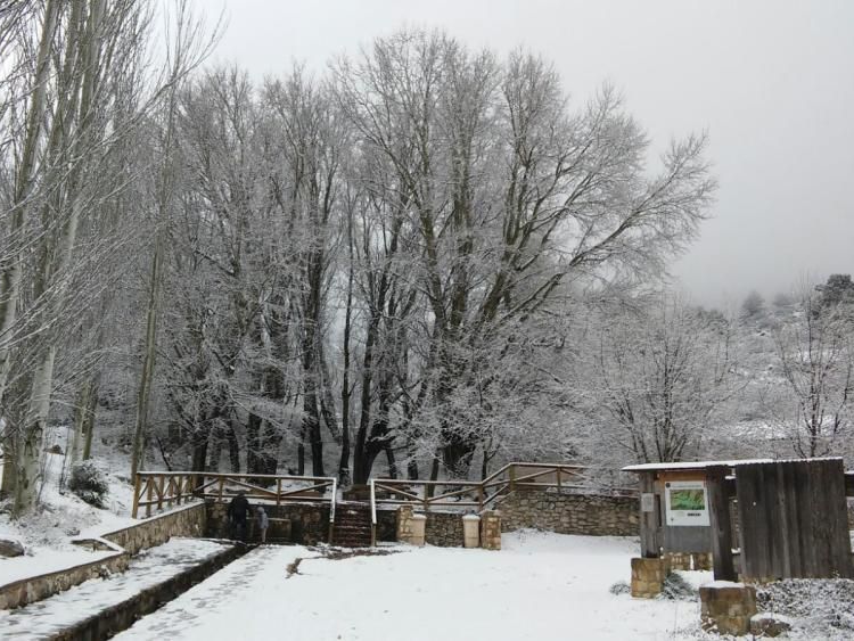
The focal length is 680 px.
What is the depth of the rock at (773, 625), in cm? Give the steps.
Opposite edges: (750, 625), (791, 625)
Physical size ≈ 33.7 cm
Size in pixels = 791 - 750 = 41 px
Distance = focal length * physical size / size in pixels = 680 * 33.7 / 41 = 558.9 cm
